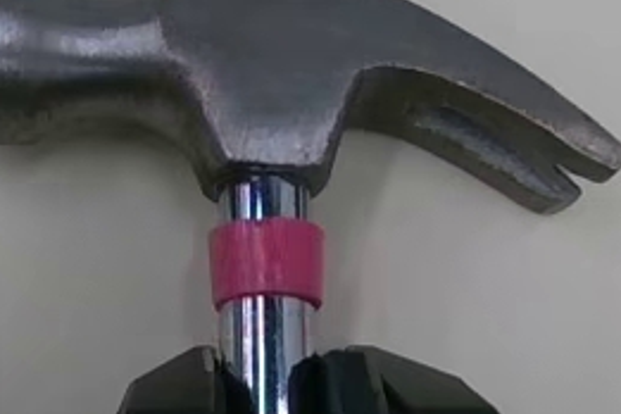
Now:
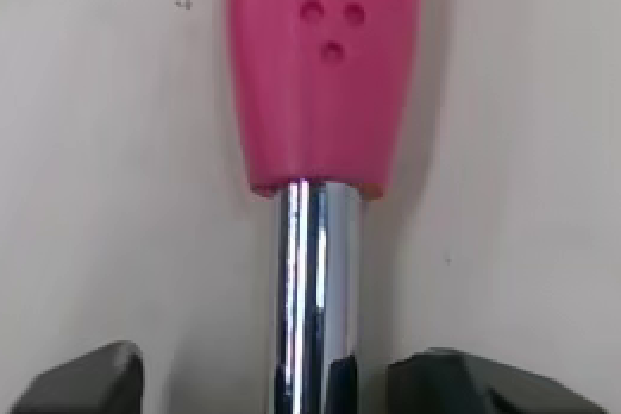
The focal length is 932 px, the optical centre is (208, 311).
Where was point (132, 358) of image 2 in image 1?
on the gripper
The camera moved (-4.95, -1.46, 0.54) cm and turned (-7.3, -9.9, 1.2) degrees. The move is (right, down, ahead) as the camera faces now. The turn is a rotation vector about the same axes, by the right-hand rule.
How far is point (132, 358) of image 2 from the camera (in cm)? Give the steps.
In image 1: it moves with the camera, so can't triangulate
Estimated depth ≈ 9.3 cm
